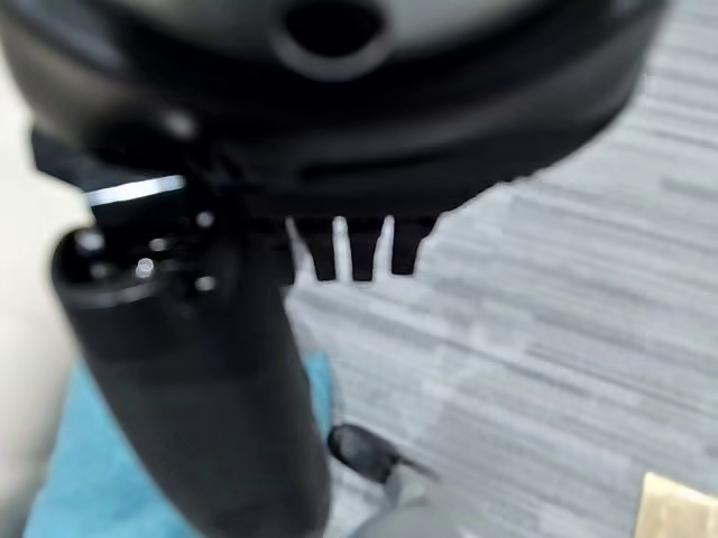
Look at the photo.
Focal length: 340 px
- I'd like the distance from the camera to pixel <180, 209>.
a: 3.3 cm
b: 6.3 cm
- b
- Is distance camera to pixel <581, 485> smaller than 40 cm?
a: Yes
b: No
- b
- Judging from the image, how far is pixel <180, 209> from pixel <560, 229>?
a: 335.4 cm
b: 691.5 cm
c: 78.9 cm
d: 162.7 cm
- c
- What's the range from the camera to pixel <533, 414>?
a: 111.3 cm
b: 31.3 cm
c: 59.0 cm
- c
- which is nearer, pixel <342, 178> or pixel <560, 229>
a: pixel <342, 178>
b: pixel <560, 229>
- a
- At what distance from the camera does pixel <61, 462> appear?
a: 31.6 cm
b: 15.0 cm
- a
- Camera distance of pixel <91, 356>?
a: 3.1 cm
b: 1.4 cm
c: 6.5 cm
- c
